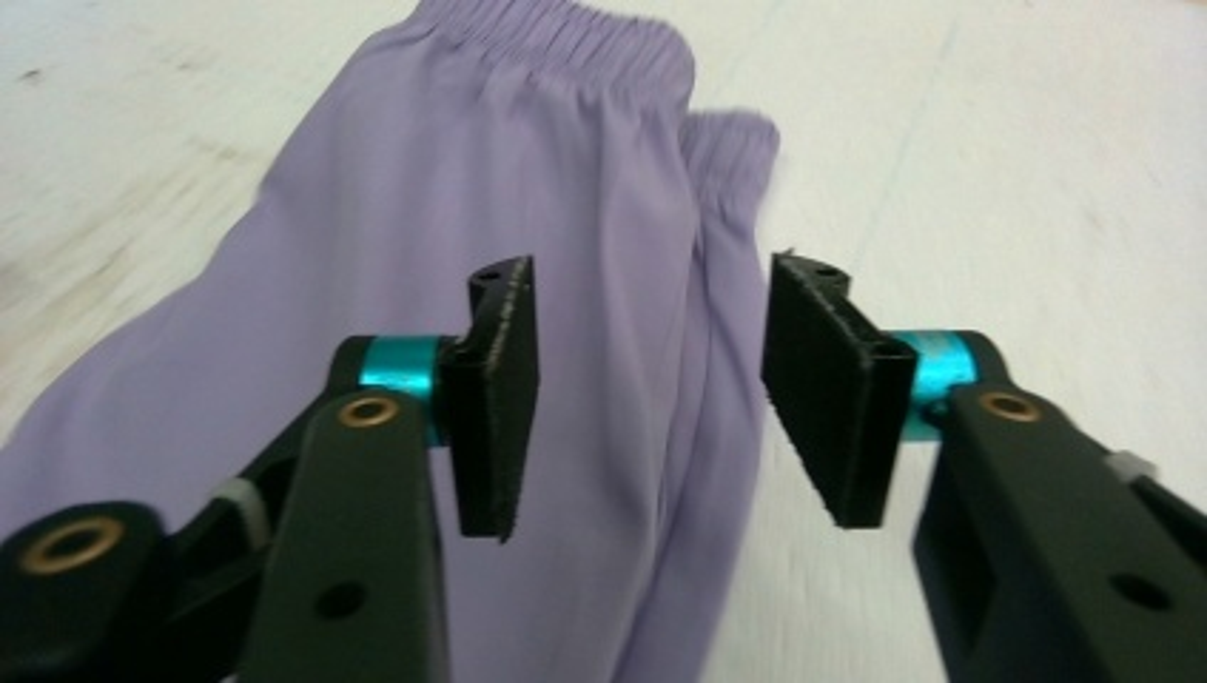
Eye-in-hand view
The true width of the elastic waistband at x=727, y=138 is 33 millimeters.
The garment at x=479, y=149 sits 218 millimeters from the camera.
